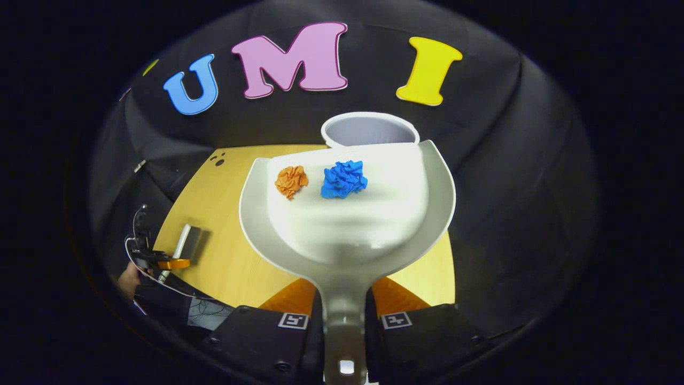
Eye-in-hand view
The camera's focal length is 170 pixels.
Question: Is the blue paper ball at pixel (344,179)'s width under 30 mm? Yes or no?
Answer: No

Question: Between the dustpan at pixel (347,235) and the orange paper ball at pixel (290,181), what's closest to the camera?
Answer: The dustpan

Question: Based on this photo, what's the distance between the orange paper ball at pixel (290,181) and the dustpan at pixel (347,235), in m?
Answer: Approximately 0.088 m

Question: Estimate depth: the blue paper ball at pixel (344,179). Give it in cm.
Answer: Approximately 16.8 cm

